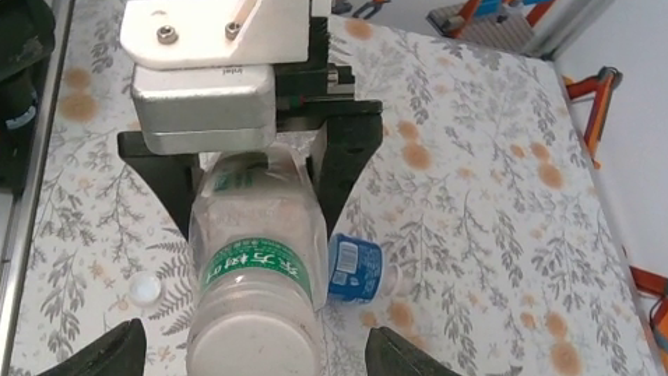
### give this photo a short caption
a robotic gripper holds a green-labelled bottle over a floral tabletop.

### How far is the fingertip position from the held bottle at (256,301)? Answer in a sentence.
The held bottle at (256,301) is 15 millimetres away.

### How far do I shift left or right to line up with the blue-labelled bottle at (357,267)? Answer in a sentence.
That's 91 millimetres right.

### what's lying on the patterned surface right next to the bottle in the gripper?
a small bottle-like item with a blue label is lying next to it.

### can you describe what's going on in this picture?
a gripper with black fingers is holding a clear bottle with a green label, its pale cap facing the camera. below it is a surface with a floral and leaf pattern, where a small item with a blue label and a round white object are lying. some orange and dark parts show around the edges.

